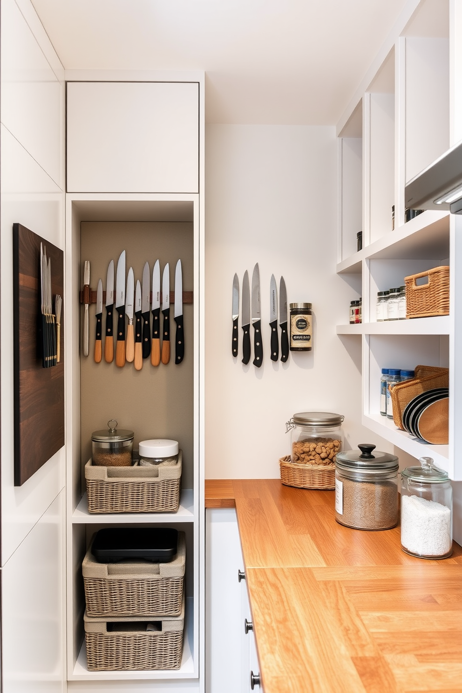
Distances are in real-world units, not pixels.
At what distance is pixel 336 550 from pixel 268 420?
0.86 metres

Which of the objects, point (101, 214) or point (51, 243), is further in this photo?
point (101, 214)

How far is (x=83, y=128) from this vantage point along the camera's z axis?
194 centimetres

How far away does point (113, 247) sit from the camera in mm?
2350

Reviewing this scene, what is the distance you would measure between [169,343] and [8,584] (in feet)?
4.00

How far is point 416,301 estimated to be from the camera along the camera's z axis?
1500 millimetres

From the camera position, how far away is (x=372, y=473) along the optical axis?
175cm

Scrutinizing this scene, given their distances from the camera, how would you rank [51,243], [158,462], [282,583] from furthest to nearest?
[158,462] > [51,243] > [282,583]

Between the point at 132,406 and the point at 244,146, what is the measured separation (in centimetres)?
128

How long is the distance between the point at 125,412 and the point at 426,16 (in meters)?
1.81

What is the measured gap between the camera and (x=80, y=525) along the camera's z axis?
2.17m

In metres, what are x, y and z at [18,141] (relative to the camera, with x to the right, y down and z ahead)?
(-0.55, -0.54, 1.40)

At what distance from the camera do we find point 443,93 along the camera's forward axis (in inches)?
63.8

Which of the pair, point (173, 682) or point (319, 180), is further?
point (319, 180)

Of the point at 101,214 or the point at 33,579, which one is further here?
the point at 101,214

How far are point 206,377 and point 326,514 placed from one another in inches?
31.9

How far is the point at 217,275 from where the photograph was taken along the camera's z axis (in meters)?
2.41

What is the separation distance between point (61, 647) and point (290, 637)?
1132 millimetres

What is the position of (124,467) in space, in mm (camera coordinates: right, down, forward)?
(-404, 459, 2025)

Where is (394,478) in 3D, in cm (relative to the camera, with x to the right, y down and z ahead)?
(54, 44, 178)

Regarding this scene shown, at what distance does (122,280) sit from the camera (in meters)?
2.31

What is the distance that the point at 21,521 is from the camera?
1.43m

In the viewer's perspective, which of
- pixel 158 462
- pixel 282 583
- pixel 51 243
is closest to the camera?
pixel 282 583
